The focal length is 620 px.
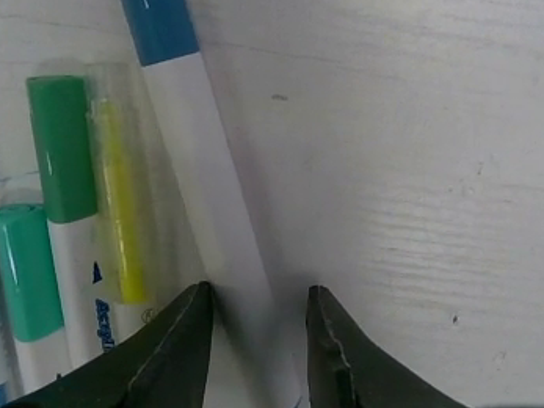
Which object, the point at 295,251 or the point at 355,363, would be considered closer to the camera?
the point at 355,363

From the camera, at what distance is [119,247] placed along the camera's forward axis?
0.459 ft

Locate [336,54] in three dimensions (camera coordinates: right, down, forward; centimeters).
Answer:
(1.4, -3.2, 13.2)

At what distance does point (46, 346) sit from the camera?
147 mm

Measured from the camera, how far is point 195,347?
0.401 feet

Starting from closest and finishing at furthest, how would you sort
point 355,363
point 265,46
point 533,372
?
point 355,363
point 265,46
point 533,372

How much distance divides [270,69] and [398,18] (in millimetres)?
29

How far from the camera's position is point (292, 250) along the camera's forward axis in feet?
0.47

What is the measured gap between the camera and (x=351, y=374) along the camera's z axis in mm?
90

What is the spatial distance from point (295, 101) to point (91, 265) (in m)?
0.06

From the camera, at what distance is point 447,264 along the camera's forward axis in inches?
5.69

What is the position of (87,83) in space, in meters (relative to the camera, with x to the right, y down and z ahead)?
(-0.039, -0.025, 0.132)

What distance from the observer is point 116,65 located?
0.13 m

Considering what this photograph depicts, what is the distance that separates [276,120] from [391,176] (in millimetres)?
29

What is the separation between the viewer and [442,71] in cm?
13.2

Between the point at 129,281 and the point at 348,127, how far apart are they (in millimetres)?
61

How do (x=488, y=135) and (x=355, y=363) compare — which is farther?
(x=488, y=135)

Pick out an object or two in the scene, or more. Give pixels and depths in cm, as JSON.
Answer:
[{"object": "yellow highlighter", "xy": [119, 207], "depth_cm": 13.8}, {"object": "green marker", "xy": [61, 160], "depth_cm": 13.3}, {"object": "teal-capped marker", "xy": [25, 272], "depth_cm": 14.0}, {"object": "white blue-capped marker", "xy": [192, 146], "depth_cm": 13.2}]
